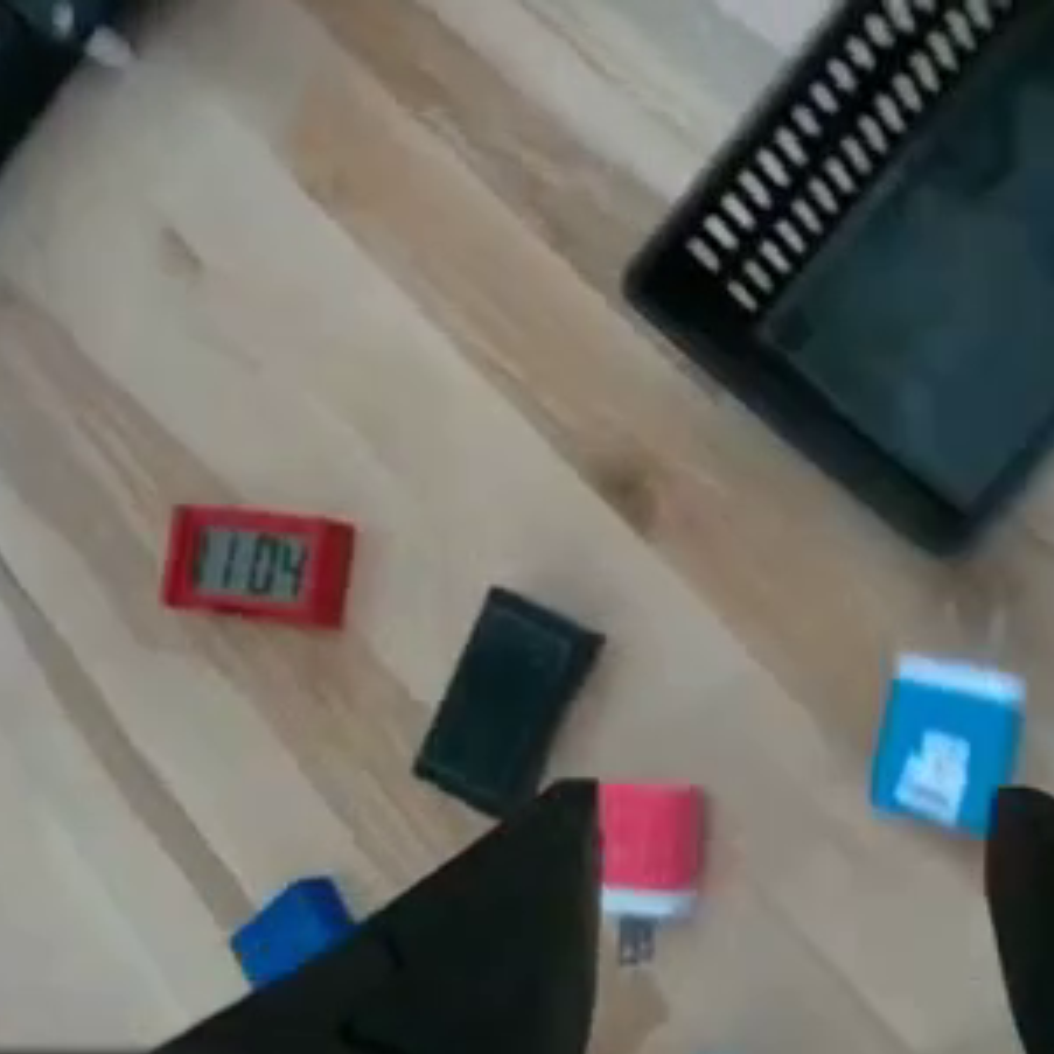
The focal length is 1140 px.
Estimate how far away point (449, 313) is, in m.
0.37
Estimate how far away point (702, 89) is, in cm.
34.5
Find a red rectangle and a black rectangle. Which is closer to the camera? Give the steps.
Red rectangle: at (257, 565), depth ~ 36.9 cm
Black rectangle: at (505, 695), depth ~ 33.2 cm
Compare the depths: 33.2 < 36.9
Answer: black rectangle
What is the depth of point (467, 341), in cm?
36.6
